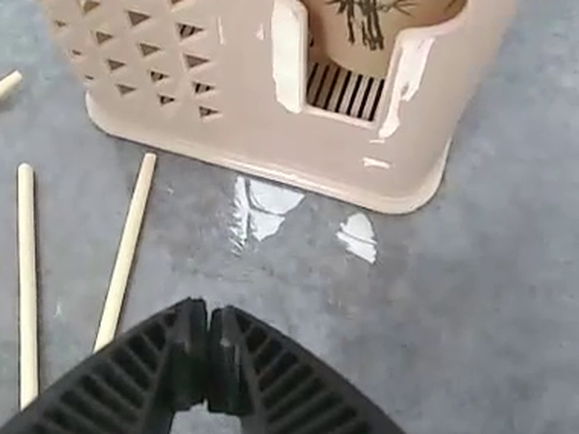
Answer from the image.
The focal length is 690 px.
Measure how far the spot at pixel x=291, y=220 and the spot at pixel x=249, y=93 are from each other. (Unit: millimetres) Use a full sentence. The distance from the spot at pixel x=291, y=220 to the spot at pixel x=249, y=93 is 62mm.
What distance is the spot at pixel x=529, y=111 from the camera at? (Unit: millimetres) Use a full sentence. The spot at pixel x=529, y=111 appears at a camera distance of 278mm.
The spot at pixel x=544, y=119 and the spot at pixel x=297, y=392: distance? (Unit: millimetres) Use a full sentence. In the real scene, the spot at pixel x=544, y=119 and the spot at pixel x=297, y=392 are separated by 209mm, point to point.
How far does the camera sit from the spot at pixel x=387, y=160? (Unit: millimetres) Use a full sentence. The range from the camera to the spot at pixel x=387, y=160 is 230mm.
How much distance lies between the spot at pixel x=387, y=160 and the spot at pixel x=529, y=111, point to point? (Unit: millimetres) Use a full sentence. The Euclidean distance from the spot at pixel x=387, y=160 to the spot at pixel x=529, y=111 measures 83mm.
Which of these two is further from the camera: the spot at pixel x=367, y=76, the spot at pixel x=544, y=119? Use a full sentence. Of the spot at pixel x=367, y=76 and the spot at pixel x=544, y=119, the one with the larger depth is the spot at pixel x=544, y=119.
